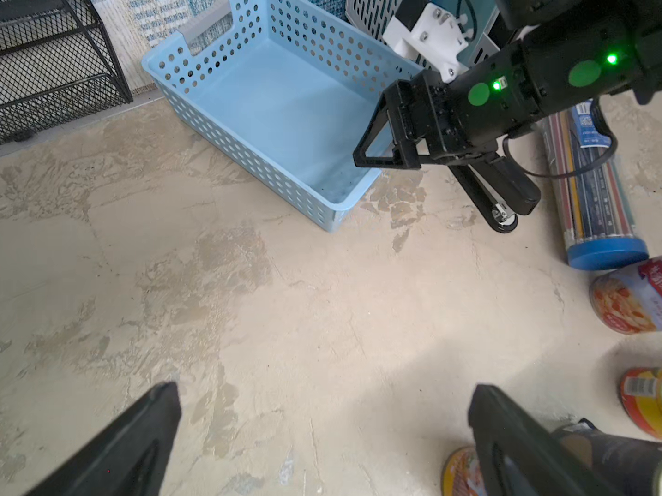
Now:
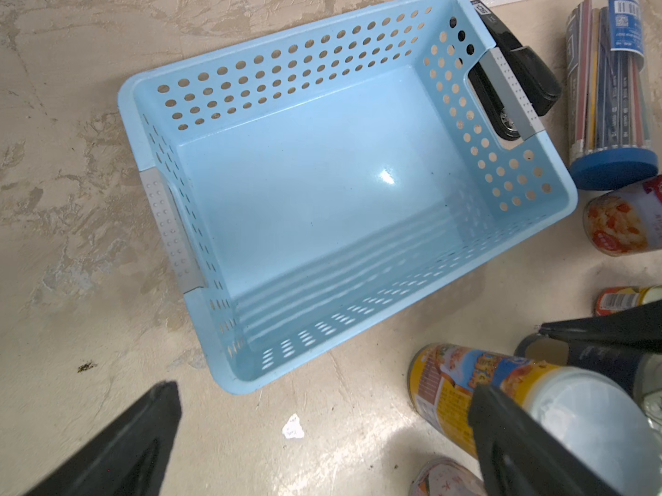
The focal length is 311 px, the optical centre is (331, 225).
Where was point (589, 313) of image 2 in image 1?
[615, 399]
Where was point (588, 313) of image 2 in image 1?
[614, 398]
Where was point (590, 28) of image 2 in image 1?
[560, 128]
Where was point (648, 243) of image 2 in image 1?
[656, 326]
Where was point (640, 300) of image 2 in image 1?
[660, 386]
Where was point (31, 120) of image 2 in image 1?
[100, 278]
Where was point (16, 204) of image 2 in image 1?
[89, 353]
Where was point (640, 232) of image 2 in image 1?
[644, 316]
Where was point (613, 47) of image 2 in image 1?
[582, 144]
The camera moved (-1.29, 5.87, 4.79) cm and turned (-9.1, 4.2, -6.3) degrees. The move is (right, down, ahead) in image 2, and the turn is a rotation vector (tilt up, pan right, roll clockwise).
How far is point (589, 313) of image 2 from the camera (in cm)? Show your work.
Same point in image 1: (615, 399)
Lens distortion: small, but non-square pixels can throw off triangulation
Depth ≈ 31.7 cm
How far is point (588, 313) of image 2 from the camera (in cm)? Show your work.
Same point in image 1: (614, 398)
Lens distortion: small, but non-square pixels can throw off triangulation
Depth ≈ 31.7 cm
